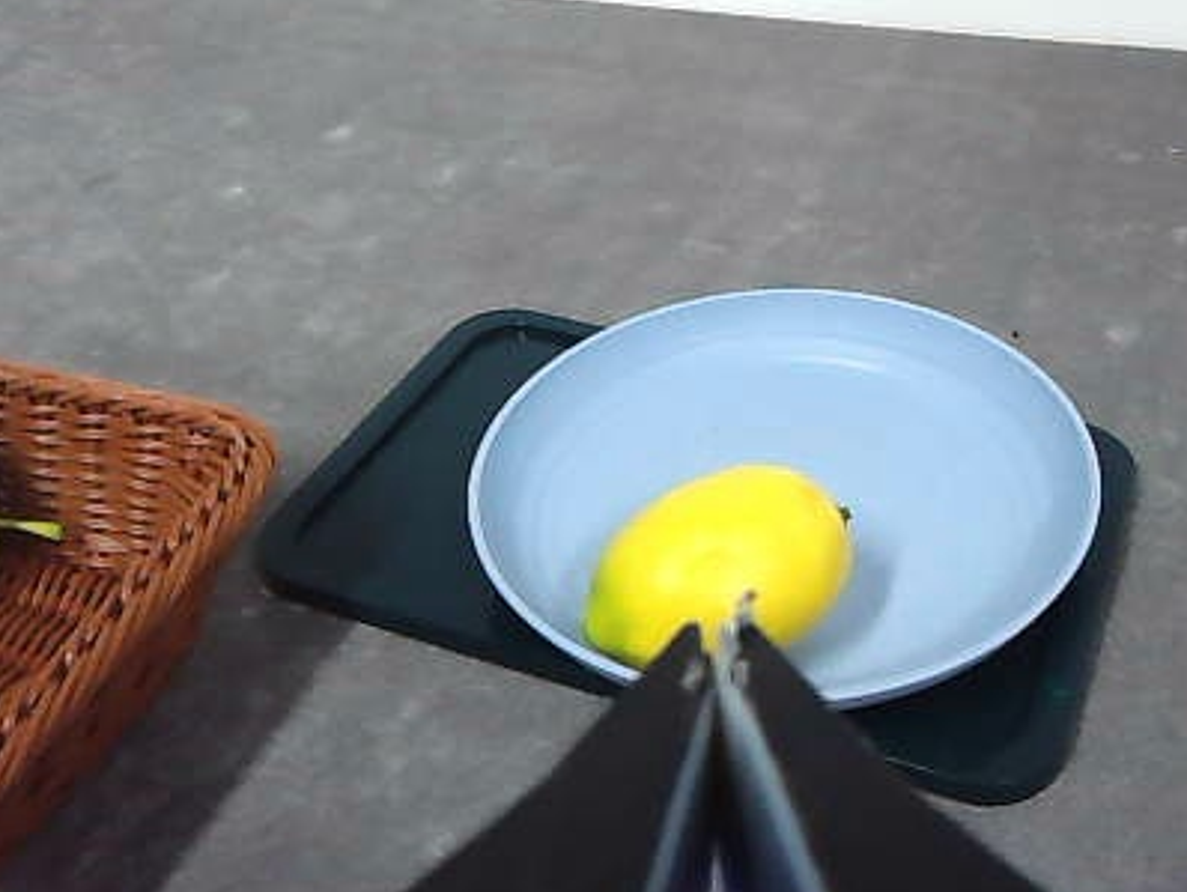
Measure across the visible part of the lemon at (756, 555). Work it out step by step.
Physical size ≈ 7.6 cm
Edges: (590, 583), (852, 540)
Size in the image = √((852 − 590)² + (583 − 540)²) = 266 px
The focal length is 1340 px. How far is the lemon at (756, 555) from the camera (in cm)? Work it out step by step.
Distance = focal length × physical size ÷ size in the image = 1340 × 7.6 ÷ 266 = 38.3 cm
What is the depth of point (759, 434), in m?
0.48
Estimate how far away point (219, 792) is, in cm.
38.0
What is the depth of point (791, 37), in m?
0.78
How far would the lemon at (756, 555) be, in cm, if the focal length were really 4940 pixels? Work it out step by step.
Distance = focal length × physical size ÷ size in the image = 4940 × 7.6 ÷ 266 = 141.1 cm
